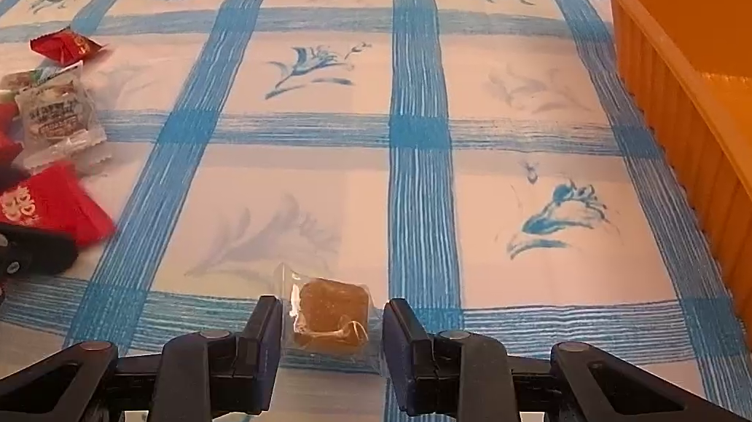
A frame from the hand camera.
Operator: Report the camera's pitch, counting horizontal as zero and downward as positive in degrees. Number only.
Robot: 48
